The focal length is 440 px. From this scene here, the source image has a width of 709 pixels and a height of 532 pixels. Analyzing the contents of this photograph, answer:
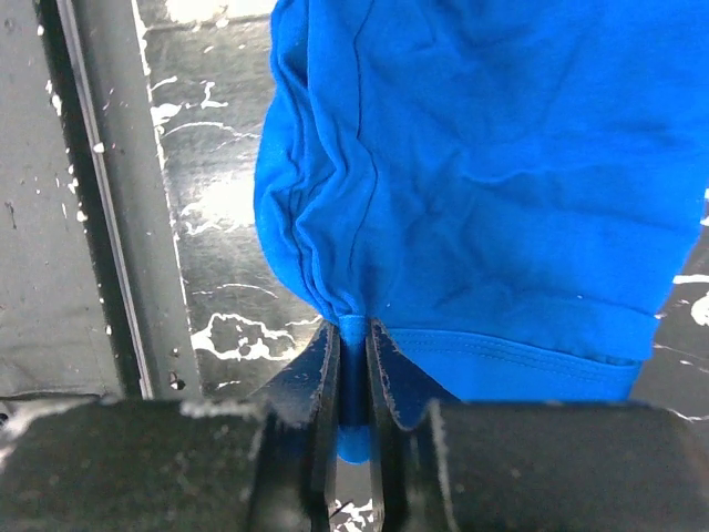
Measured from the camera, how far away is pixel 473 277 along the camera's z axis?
0.16m

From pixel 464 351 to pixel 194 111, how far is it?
0.485 ft

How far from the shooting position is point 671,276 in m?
0.15

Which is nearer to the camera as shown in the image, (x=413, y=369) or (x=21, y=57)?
(x=413, y=369)

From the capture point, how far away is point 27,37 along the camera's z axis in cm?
18.3

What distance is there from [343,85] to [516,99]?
57 millimetres

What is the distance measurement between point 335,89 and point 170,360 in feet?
0.58

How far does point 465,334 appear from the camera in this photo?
15.9 cm

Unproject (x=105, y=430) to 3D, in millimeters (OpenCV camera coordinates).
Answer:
(-19, 12, 32)

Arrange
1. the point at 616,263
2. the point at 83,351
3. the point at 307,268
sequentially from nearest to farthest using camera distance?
the point at 307,268
the point at 616,263
the point at 83,351

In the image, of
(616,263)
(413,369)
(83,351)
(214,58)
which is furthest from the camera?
(83,351)

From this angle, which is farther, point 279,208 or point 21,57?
point 21,57

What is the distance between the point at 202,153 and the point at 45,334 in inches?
5.02

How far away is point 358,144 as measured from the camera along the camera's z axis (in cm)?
12.9

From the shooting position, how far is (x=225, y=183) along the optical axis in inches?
7.44

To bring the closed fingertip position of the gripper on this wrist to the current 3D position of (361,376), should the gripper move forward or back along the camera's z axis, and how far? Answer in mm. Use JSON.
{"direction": "back", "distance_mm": 31}

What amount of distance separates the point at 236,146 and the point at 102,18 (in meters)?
0.08

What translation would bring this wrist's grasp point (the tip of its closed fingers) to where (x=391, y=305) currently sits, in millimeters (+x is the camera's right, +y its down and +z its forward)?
(13, -7, 4)

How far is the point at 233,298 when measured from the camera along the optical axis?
0.664ft

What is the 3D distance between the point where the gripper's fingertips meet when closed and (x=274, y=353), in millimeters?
72

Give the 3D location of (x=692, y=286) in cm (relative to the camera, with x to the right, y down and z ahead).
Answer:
(13.5, 0.6, 17.4)

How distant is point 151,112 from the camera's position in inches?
7.30

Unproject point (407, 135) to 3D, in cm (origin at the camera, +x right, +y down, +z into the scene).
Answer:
(1.6, -4.4, 14.1)

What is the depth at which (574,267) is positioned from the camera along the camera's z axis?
0.15 meters

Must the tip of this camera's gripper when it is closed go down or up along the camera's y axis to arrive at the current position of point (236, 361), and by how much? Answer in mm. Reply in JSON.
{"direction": "down", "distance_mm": 25}

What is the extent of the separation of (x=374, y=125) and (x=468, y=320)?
7.6 centimetres

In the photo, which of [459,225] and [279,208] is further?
[459,225]
